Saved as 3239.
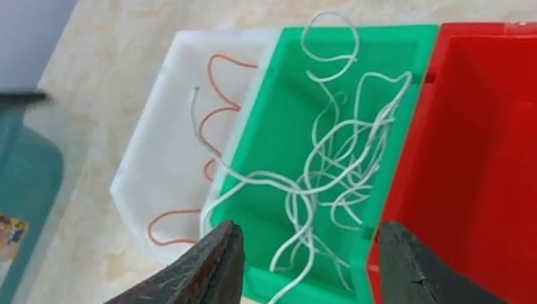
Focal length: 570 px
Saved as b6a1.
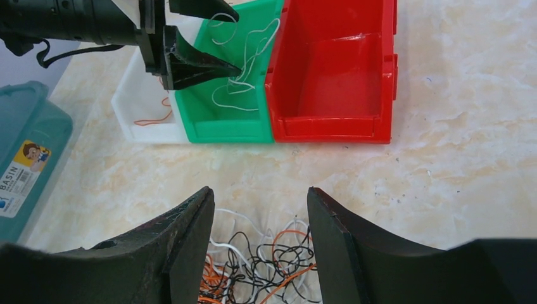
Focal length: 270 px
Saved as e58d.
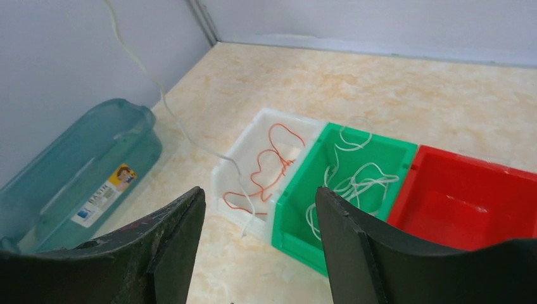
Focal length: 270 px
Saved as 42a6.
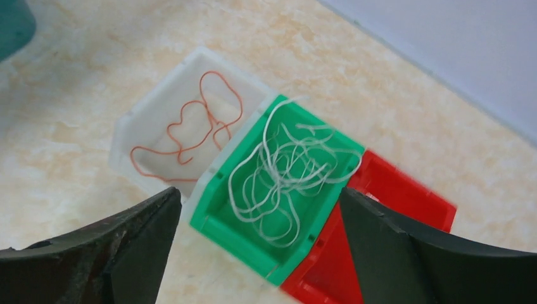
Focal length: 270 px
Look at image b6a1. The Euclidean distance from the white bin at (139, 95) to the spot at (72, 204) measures 218 millimetres.
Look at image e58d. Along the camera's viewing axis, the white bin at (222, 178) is 415 millimetres out.
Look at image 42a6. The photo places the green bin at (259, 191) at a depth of 357 millimetres.
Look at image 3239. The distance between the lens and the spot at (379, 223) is 287 millimetres.
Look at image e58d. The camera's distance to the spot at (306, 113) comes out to 525 millimetres.
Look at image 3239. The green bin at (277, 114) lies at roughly 385 millimetres from the camera.
